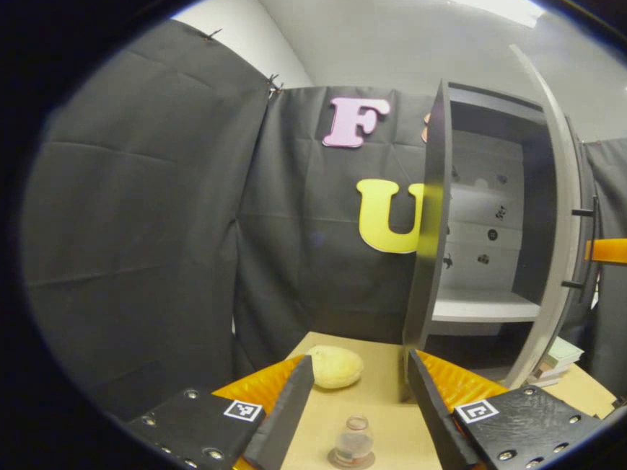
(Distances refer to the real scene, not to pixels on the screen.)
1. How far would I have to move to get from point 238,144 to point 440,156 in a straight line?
about 82.8 centimetres
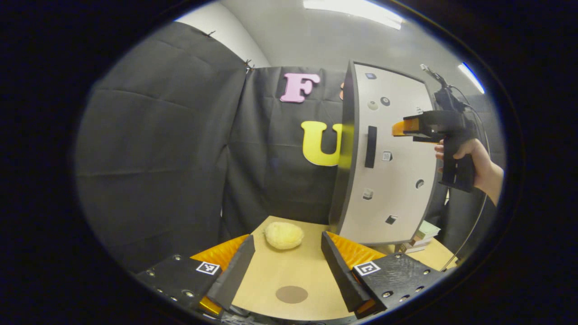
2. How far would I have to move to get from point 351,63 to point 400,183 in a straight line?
about 57.4 centimetres
